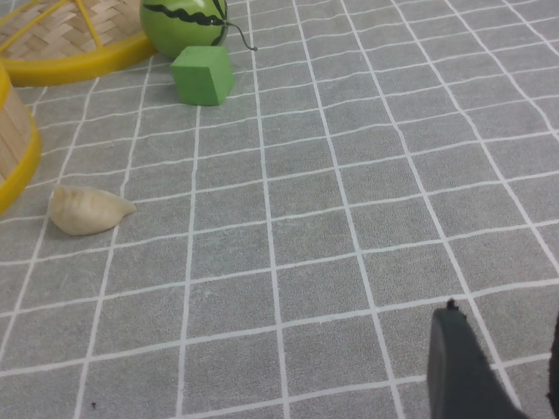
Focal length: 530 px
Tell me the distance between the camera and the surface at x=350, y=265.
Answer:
287 mm.
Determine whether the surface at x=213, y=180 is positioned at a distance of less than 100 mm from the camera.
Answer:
No.
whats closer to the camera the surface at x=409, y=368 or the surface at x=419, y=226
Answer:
The surface at x=409, y=368.
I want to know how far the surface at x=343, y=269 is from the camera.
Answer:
286 mm.
